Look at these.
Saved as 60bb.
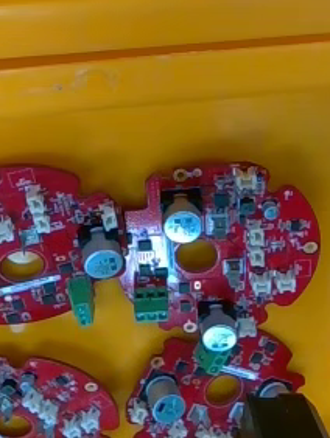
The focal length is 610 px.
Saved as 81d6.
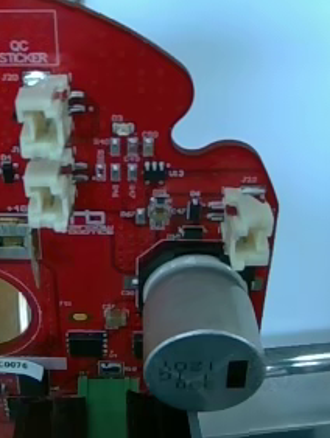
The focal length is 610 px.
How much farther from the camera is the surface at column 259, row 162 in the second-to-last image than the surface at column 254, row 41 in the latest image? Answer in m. 0.056m.
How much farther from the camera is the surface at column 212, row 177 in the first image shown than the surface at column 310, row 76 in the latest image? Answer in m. 0.036m.
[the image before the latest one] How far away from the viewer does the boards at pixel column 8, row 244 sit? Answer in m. About 0.250m.
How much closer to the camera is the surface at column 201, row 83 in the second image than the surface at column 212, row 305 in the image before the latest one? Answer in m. 0.080m.
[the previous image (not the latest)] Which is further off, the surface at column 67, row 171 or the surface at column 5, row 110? The surface at column 67, row 171.
